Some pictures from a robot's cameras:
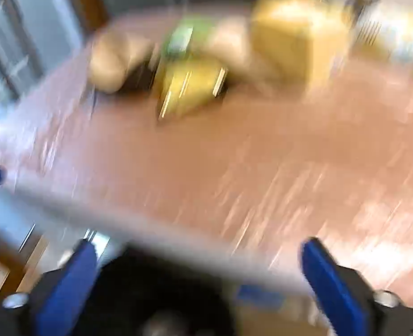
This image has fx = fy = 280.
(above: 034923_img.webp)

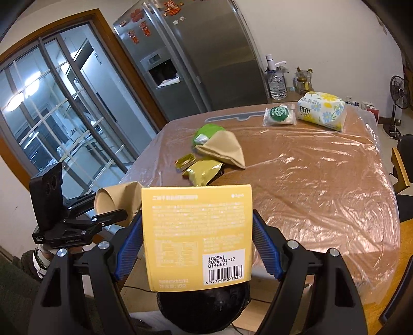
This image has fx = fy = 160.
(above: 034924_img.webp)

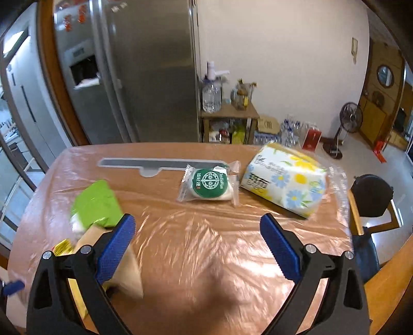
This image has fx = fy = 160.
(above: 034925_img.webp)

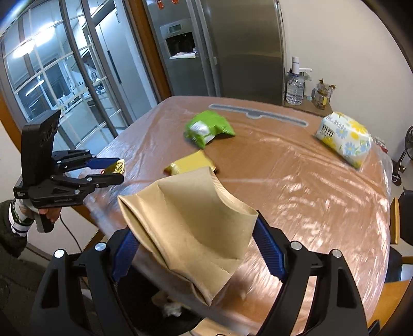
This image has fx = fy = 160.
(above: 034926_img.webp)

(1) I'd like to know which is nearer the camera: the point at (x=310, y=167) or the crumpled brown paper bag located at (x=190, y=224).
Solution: The crumpled brown paper bag located at (x=190, y=224) is the nearer one.
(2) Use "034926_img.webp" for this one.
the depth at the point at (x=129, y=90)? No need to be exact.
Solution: Depth: 1531 mm.
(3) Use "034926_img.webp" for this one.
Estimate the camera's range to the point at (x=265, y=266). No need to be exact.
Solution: About 150 mm from the camera.
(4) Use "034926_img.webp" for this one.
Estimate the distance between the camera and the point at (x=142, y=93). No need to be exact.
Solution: It's roughly 1426 mm from the lens.
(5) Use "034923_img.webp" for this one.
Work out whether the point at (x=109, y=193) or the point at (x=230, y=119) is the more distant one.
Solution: The point at (x=230, y=119).
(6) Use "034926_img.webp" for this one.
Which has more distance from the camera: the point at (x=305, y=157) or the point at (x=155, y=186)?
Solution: Farther: the point at (x=305, y=157)
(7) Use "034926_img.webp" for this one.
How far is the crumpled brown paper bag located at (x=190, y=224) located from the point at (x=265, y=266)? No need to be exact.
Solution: ~124 mm
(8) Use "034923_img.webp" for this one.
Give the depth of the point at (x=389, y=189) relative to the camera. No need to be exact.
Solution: It's about 192 mm away.
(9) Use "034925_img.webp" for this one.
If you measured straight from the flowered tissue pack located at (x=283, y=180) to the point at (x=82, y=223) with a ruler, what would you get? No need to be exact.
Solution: Roughly 277 mm in a straight line.
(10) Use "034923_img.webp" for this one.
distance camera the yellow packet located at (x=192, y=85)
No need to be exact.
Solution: It's about 278 mm away.
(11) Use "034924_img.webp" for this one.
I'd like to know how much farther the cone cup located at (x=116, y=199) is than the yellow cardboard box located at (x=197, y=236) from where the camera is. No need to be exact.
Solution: Close to 114 mm.
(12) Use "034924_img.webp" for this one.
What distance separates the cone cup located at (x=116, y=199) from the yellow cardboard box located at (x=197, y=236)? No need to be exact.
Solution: Straight line: 165 mm.
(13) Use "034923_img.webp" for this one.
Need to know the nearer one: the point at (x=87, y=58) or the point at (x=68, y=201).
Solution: The point at (x=68, y=201) is closer.
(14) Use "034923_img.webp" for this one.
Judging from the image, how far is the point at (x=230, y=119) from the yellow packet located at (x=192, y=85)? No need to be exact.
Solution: roughly 53 mm
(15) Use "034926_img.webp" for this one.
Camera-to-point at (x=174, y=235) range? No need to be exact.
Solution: Approximately 92 mm.
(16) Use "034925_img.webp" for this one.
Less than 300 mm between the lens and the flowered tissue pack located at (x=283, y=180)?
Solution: yes
